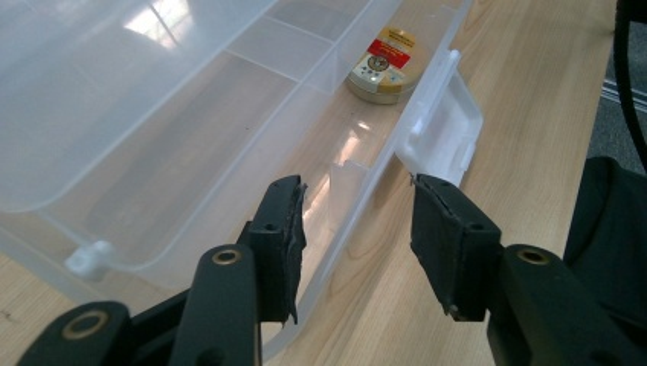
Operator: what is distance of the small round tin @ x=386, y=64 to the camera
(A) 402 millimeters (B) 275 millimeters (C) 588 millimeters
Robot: (B) 275 millimeters
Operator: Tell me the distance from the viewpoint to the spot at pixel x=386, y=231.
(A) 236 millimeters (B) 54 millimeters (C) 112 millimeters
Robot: (A) 236 millimeters
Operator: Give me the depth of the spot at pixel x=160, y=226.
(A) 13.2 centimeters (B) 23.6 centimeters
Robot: (B) 23.6 centimeters
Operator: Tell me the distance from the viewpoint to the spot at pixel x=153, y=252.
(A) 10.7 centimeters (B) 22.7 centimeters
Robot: (B) 22.7 centimeters
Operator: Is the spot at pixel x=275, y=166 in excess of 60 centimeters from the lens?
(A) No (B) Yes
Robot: (A) No
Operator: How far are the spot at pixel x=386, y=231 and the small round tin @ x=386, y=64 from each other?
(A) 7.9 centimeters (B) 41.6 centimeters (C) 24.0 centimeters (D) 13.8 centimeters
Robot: (D) 13.8 centimeters
